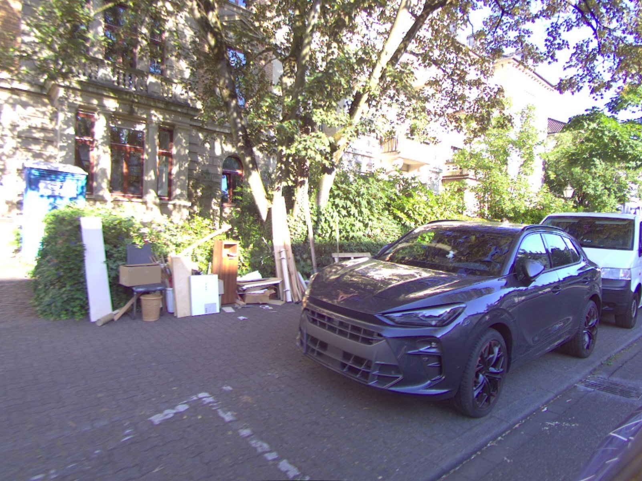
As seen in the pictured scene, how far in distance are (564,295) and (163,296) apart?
5328mm

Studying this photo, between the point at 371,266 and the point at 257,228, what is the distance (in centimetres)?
605

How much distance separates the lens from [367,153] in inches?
721

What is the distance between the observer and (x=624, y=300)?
259 inches

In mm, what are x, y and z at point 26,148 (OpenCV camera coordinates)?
(-8248, -2469, 10762)

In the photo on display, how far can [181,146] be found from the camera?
41.4ft

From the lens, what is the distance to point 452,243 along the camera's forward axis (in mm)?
4577

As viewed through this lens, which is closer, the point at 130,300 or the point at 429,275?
the point at 429,275

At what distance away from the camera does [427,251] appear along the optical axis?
552cm

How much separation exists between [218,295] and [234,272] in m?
1.11

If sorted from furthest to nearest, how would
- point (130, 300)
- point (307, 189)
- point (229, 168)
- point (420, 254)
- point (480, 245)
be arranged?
1. point (229, 168)
2. point (307, 189)
3. point (480, 245)
4. point (130, 300)
5. point (420, 254)

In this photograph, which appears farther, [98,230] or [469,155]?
[469,155]

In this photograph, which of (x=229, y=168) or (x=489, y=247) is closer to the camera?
(x=489, y=247)

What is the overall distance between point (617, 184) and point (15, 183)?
119 feet

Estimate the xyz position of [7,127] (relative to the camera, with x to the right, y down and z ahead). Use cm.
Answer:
(-865, -300, 1058)

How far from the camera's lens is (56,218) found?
5.55 m

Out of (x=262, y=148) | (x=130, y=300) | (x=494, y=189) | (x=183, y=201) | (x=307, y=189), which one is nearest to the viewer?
(x=130, y=300)

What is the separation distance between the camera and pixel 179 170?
1261 centimetres

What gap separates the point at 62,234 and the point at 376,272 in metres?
4.50

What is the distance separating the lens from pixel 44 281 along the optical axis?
5861 millimetres

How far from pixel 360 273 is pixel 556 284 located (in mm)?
2086

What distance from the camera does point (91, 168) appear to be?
11.2m

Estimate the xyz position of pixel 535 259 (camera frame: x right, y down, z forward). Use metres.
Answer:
(2.40, 0.21, 4.59)
